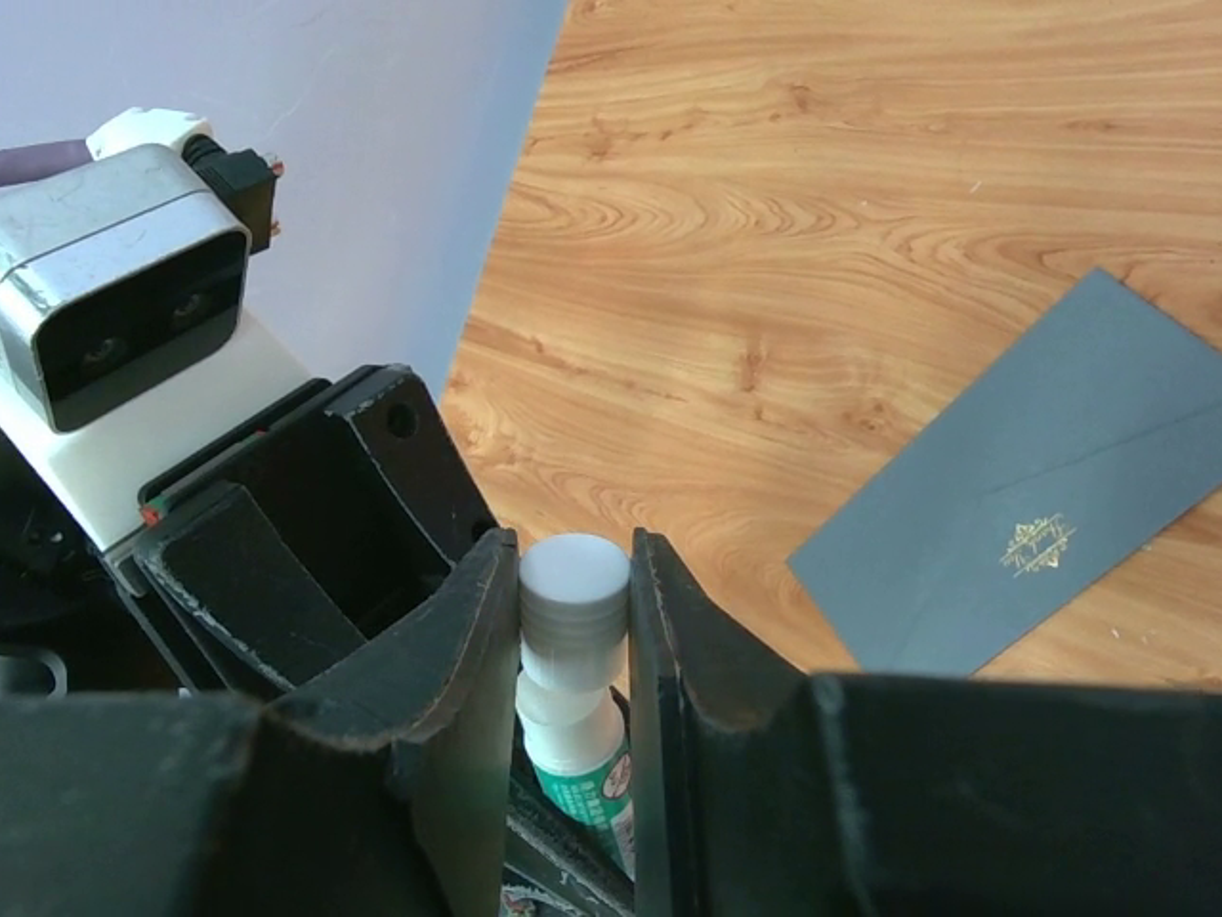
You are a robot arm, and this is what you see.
Q1. Find which of the envelope and the small white cap at x=575, y=564 lies farther from the camera.
A1. the envelope

Q2. Actual length of the envelope, please.
A2. 21.8 cm

Q3. To pick up the envelope, how wide is it across?
A3. 10.7 cm

Q4. For this image, determine the depth of the small gold emblem.
A4. 38.7 cm

Q5. Estimate the true distance between the small gold emblem at x=1041, y=535 and the envelope at x=1116, y=419.
A5. 6.3 cm

